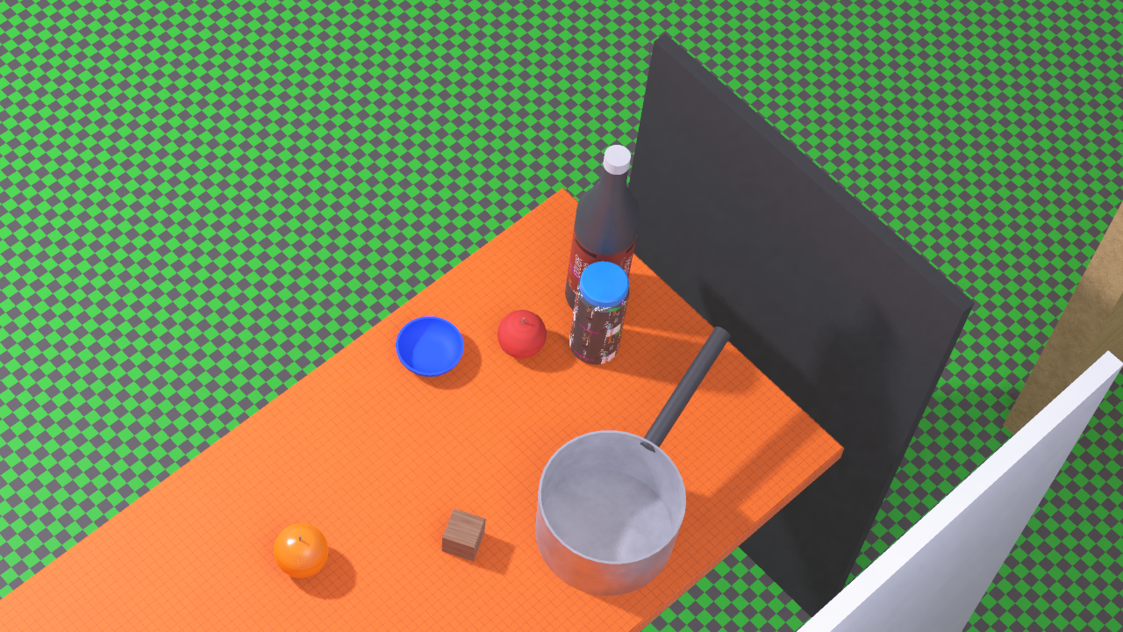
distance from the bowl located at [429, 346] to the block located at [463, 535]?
The direct distance between the bowl located at [429, 346] and the block located at [463, 535] works out to 0.28 m.
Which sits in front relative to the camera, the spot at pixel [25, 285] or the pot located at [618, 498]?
For the spot at pixel [25, 285] versus the pot located at [618, 498], closer to the camera is the pot located at [618, 498].
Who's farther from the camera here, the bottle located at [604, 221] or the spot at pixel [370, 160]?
Of the bottle located at [604, 221] and the spot at pixel [370, 160], the more distant from the viewpoint is the spot at pixel [370, 160].
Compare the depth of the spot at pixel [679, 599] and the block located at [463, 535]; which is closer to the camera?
For the spot at pixel [679, 599] versus the block located at [463, 535], closer to the camera is the block located at [463, 535].
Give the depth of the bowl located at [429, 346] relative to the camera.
Looking through the camera, the bowl located at [429, 346] is about 2.60 m away.
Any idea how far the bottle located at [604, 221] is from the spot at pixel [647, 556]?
Taking depth into account, the bottle located at [604, 221] and the spot at pixel [647, 556] are 0.40 m apart.
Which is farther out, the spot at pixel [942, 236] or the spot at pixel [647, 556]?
Depth comparison of the spot at pixel [942, 236] and the spot at pixel [647, 556]: the farther is the spot at pixel [942, 236].
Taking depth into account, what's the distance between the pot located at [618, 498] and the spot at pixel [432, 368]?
The pot located at [618, 498] and the spot at pixel [432, 368] sit about 0.28 m from each other.
